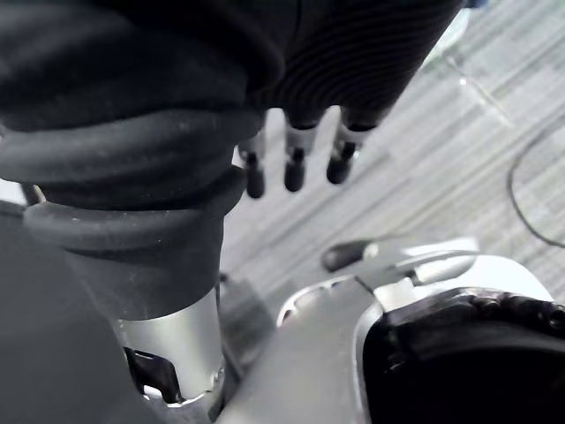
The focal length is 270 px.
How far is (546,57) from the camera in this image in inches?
21.68

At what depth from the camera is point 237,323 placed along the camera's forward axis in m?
0.67

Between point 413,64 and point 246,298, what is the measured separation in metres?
0.64

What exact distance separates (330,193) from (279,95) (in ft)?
1.88

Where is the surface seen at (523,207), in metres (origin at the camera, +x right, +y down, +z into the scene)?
(0.506, -0.031, 0.537)

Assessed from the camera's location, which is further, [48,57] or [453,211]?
[453,211]

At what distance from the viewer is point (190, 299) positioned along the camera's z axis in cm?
8.4

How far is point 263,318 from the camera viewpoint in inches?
25.56

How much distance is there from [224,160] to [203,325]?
0.06 m

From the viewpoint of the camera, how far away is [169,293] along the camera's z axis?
7.8 cm

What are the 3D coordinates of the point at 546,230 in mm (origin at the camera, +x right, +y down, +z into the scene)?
(538, 15, 522)

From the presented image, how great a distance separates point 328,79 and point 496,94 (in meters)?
0.72

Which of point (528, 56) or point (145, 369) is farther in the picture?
point (528, 56)

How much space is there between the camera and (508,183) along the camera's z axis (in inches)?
21.61

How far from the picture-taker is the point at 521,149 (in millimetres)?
549

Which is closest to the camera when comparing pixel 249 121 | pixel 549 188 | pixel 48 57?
pixel 48 57

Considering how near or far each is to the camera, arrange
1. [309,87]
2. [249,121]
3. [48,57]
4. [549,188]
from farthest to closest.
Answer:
[549,188] > [309,87] > [249,121] > [48,57]

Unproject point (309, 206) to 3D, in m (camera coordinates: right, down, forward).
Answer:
(0.085, -0.040, 0.654)

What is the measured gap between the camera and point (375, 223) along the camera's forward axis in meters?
0.61

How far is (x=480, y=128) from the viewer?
57.5 centimetres

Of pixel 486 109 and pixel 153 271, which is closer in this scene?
pixel 153 271

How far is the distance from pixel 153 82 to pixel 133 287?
2.08 inches

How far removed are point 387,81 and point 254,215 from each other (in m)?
0.61
